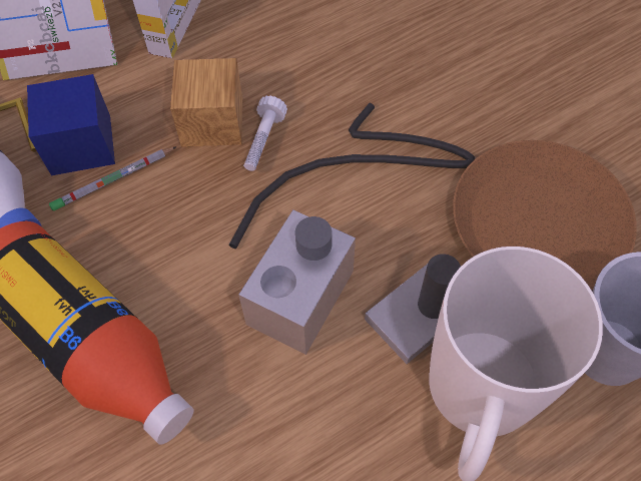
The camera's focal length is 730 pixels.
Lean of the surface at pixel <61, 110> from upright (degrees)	90
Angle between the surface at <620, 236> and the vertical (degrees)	51
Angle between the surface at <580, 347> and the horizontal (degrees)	88
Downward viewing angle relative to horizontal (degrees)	61
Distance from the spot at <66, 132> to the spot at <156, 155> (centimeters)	7.3
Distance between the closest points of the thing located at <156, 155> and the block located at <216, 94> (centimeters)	0.4
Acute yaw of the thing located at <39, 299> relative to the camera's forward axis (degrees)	47
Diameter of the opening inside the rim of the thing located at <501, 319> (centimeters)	8.3
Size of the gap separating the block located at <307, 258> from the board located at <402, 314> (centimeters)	2.5
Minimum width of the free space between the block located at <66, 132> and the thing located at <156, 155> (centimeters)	1.0
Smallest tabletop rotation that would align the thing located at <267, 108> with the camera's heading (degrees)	16
